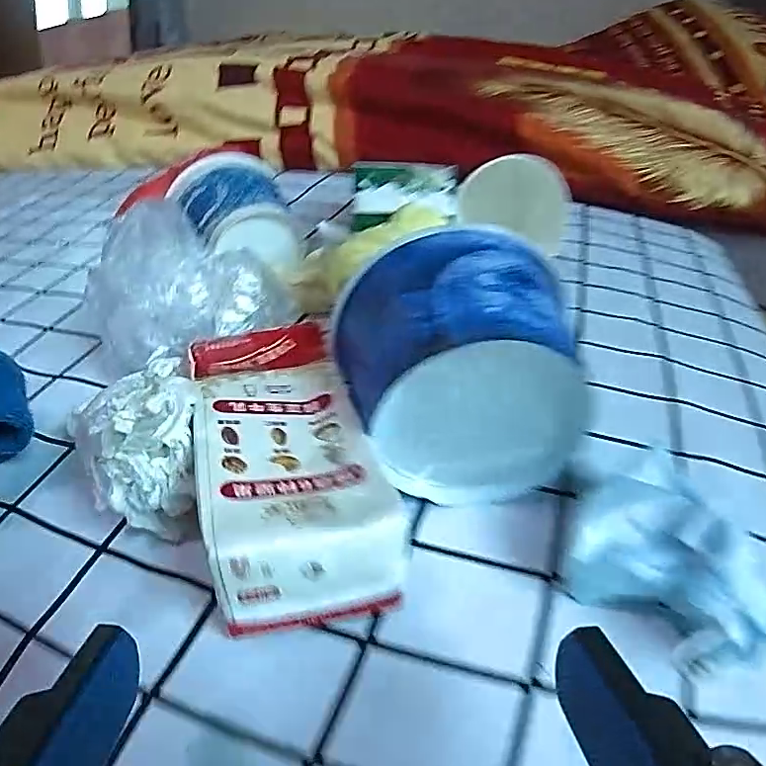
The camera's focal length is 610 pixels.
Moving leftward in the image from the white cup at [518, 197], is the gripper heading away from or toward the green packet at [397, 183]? toward
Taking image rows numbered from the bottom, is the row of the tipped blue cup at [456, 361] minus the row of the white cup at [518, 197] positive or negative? negative
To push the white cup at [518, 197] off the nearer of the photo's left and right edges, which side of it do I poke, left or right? left
